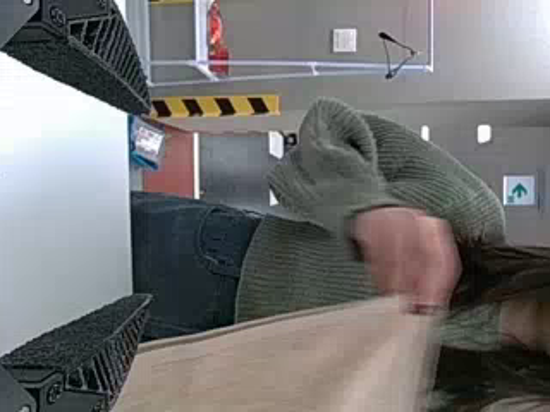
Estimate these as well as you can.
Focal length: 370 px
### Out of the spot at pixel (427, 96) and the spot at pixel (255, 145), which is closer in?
the spot at pixel (427, 96)

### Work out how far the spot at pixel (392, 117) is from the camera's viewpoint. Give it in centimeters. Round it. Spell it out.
two hundred twenty-nine centimetres

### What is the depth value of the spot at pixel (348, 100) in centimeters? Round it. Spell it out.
one hundred ninety-eight centimetres

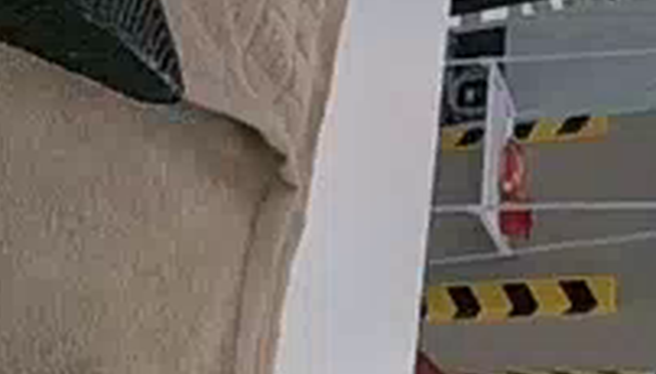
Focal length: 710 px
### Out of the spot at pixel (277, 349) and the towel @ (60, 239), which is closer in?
the towel @ (60, 239)

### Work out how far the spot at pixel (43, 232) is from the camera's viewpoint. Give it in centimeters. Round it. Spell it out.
twenty-four centimetres

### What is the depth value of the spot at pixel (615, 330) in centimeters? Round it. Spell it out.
two hundred twenty centimetres

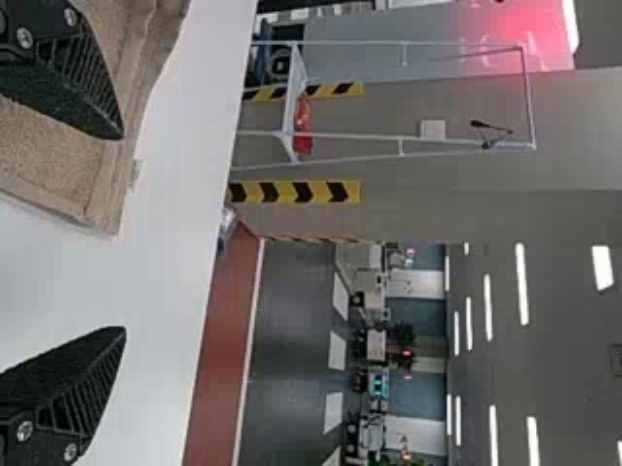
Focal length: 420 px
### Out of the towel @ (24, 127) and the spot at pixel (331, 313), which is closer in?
the towel @ (24, 127)

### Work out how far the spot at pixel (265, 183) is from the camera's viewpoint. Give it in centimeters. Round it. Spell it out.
two hundred thirty-one centimetres

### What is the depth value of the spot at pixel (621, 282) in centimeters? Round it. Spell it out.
three hundred forty-five centimetres

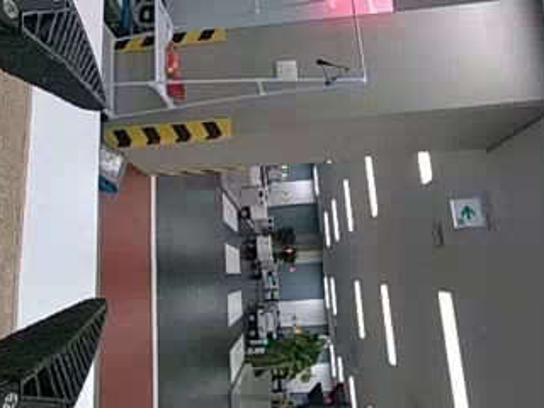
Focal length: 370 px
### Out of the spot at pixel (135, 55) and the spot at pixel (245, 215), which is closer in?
the spot at pixel (135, 55)

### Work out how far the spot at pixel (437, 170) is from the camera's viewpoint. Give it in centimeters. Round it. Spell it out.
three hundred ninety centimetres

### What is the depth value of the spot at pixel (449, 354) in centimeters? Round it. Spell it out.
three hundred eighty-one centimetres

